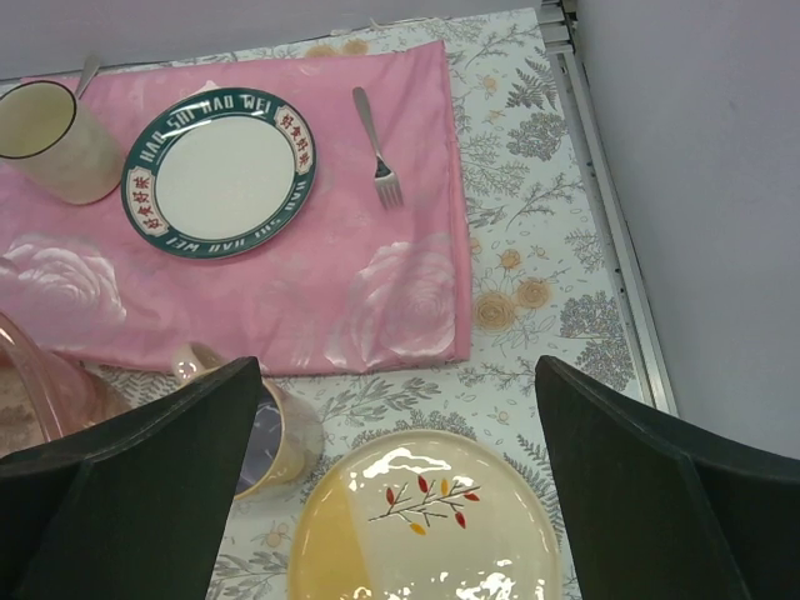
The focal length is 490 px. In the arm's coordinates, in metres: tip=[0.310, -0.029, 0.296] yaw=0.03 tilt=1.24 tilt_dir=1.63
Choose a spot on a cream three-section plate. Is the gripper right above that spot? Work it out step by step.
Cream three-section plate: pixel (420, 515)
Spot straight below the gripper: (423, 447)
Offset right in the image ≈ -0.003 m
Offset up in the image ≈ -0.053 m
Image right, in the arm's axes = (cos(yaw), sin(yaw)) = (cos(0.03), sin(0.03)) = (1.000, 0.030)
Image up, in the arm's axes = (-sin(yaw), cos(yaw)) = (-0.030, 1.000)
Move = offset right × image right + offset up × image up = -0.003 × (1.000, 0.030) + (-0.053) × (-0.030, 1.000) = (-0.001, -0.053) m
Goal = tip + move = (0.310, -0.029) + (-0.001, -0.053) = (0.309, -0.082) m
Distance to move = √((-0.001)² + (-0.053)²) = 0.053 m
Lined up (within 0.02 m)? 0.053 ≥ 0.02, so no
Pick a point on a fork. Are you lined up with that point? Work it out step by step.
Fork: pixel (388, 184)
Spot straight below the gripper: (423, 447)
Offset right in the image ≈ -0.031 m
Offset up in the image ≈ 0.251 m
Image right, in the arm's axes = (cos(yaw), sin(yaw)) = (cos(0.03), sin(0.03)) = (1.000, 0.030)
Image up, in the arm's axes = (-sin(yaw), cos(yaw)) = (-0.030, 1.000)
Move = offset right × image right + offset up × image up = -0.031 × (1.000, 0.030) + 0.251 × (-0.030, 1.000) = (-0.039, 0.250) m
Goal = tip + move = (0.310, -0.029) + (-0.039, 0.250) = (0.271, 0.221) m
Distance to move = √((-0.039)² + 0.250²) = 0.253 m
Lined up (within 0.02 m)? 0.253 ≥ 0.02, so no
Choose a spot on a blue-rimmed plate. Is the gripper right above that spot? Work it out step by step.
Blue-rimmed plate: pixel (218, 175)
Spot straight below the gripper: (423, 447)
Offset right in the image ≈ -0.207 m
Offset up in the image ≈ 0.268 m
Image right, in the arm's axes = (cos(yaw), sin(yaw)) = (cos(0.03), sin(0.03)) = (1.000, 0.030)
Image up, in the arm's axes = (-sin(yaw), cos(yaw)) = (-0.030, 1.000)
Move = offset right × image right + offset up × image up = -0.207 × (1.000, 0.030) + 0.268 × (-0.030, 1.000) = (-0.215, 0.262) m
Goal = tip + move = (0.310, -0.029) + (-0.215, 0.262) = (0.095, 0.233) m
Distance to move = √((-0.215)² + 0.262²) = 0.339 m
Lined up (within 0.02 m)? 0.339 ≥ 0.02, so no
